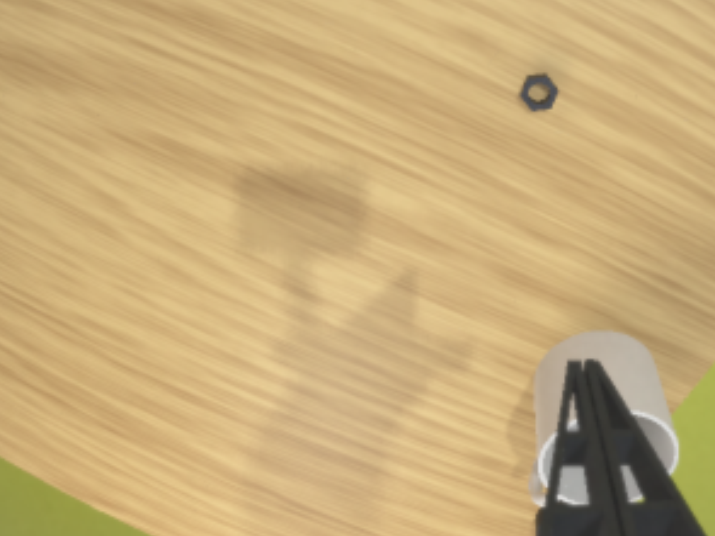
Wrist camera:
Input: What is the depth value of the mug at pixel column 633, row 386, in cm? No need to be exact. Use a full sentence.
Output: Seen from the camera, the mug at pixel column 633, row 386 lies at a depth of 38 centimetres.
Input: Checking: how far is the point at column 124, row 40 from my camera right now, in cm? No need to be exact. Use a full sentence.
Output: From where the picture was taken, the point at column 124, row 40 is about 39 centimetres away.
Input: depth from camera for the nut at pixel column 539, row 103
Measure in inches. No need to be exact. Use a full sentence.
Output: The z-distance from the camera to the nut at pixel column 539, row 103 is 14 inches.
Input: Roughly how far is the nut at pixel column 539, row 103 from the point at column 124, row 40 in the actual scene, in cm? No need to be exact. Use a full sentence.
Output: The nut at pixel column 539, row 103 and the point at column 124, row 40 are 27 centimetres apart.
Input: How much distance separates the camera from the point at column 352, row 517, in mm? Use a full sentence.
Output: From where the picture was taken, the point at column 352, row 517 is about 574 millimetres away.
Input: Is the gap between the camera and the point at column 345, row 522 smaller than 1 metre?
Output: yes
